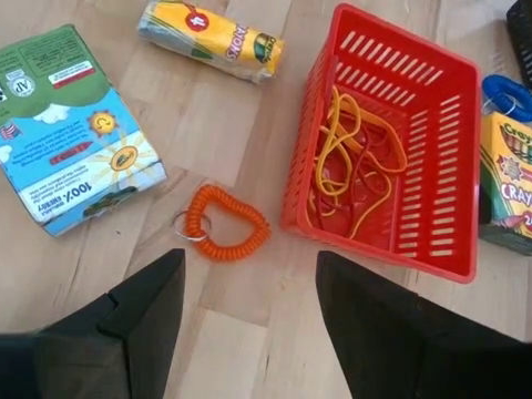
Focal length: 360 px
Along the approach vector, what's the offset from the TCP to the small crayon pack (centimetres)? Round it. -> 16
Is the small crayon pack right of the gripper or left of it? -> left
Looking down the gripper's axis, how far ahead of the tips is the orange coil (centimetres)? Round it. -> 12
Distance of the green-blue packet from the gripper fingertips (centimetres)? Round it. -> 14
